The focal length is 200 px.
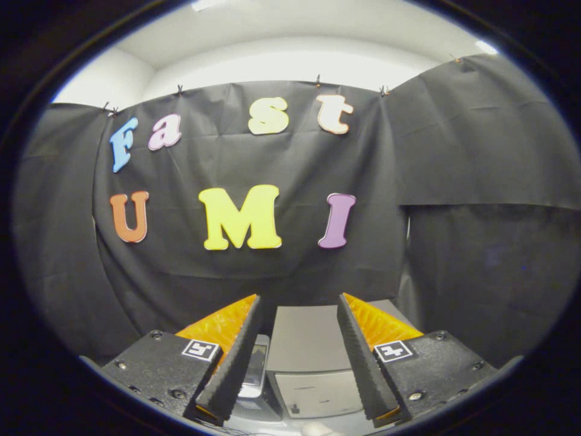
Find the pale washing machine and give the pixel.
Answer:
(315, 376)

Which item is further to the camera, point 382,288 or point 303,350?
point 382,288

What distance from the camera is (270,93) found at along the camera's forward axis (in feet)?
2.557

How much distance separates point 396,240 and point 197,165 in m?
0.992

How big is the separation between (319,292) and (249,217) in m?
0.552

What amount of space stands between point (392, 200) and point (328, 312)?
628mm

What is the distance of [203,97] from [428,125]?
1.067 m

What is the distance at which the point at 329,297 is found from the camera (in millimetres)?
925

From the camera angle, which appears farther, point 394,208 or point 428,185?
point 394,208

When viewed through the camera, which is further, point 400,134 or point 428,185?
point 400,134

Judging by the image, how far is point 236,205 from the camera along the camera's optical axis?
2.693 ft

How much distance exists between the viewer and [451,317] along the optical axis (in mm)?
457

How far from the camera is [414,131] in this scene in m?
0.645

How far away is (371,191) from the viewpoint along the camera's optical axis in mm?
852

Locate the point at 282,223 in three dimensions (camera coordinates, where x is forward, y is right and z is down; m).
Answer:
(0.848, -0.036, 0.028)

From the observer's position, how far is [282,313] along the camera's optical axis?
535 mm

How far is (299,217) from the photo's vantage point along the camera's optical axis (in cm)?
85.1

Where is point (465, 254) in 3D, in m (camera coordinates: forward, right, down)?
(0.459, 0.609, 0.144)
